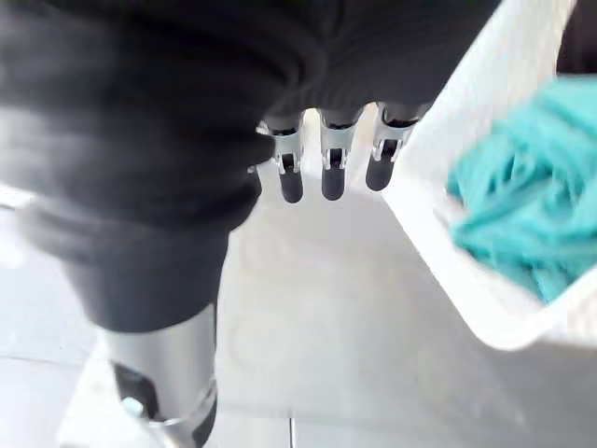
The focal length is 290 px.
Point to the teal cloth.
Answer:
[522, 215]

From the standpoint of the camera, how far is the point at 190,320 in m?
0.069

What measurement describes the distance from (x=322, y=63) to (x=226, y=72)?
0.023 meters

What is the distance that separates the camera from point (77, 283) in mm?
59

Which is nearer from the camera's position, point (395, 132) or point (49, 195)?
point (49, 195)

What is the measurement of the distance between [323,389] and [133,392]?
29.7 centimetres

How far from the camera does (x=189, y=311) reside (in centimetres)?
6.7

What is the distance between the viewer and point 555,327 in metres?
0.168

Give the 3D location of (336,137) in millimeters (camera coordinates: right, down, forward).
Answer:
(27, -52, 152)

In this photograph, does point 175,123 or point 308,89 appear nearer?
point 175,123

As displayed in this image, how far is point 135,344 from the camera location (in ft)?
0.216

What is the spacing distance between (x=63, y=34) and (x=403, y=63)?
0.068 m

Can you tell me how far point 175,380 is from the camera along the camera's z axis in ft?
0.241

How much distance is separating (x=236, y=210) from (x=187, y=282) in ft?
0.061

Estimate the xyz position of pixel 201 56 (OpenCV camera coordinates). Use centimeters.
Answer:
(-1.2, -2.7, 4.5)

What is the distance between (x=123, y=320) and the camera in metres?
0.062

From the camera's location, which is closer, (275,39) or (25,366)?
(275,39)

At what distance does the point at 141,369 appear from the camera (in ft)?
0.226
